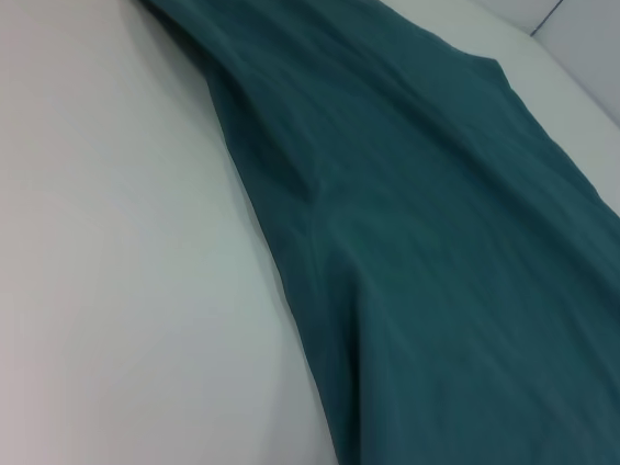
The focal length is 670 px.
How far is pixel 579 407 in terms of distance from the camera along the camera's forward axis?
354 mm

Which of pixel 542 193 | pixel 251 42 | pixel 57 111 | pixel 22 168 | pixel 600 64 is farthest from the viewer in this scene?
pixel 600 64

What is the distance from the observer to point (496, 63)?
2.723 ft

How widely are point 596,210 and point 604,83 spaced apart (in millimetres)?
582

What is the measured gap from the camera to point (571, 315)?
0.433 metres

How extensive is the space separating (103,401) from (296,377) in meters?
0.078

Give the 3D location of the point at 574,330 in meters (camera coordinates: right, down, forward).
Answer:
(0.165, 0.061, 0.420)

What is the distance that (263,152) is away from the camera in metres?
0.346

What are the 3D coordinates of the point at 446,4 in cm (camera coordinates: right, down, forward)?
(20.2, -33.9, 99.6)

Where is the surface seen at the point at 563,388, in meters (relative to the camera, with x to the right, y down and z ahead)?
(0.135, 0.083, 0.359)

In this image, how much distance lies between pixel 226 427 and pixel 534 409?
0.173 meters

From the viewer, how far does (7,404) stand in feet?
0.610

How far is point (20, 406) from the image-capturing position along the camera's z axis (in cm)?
18.7

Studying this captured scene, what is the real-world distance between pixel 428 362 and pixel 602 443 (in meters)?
0.115

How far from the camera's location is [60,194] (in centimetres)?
25.5

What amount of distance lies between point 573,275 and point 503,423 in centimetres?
21.9

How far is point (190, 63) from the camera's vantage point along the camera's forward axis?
39.4cm

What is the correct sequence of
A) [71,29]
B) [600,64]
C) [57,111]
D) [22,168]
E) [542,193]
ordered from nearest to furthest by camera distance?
1. [22,168]
2. [57,111]
3. [71,29]
4. [542,193]
5. [600,64]

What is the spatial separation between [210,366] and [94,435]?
0.051 m

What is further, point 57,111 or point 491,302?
point 491,302

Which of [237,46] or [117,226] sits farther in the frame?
[237,46]

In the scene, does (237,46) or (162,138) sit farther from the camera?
(237,46)

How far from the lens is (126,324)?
22.8 centimetres
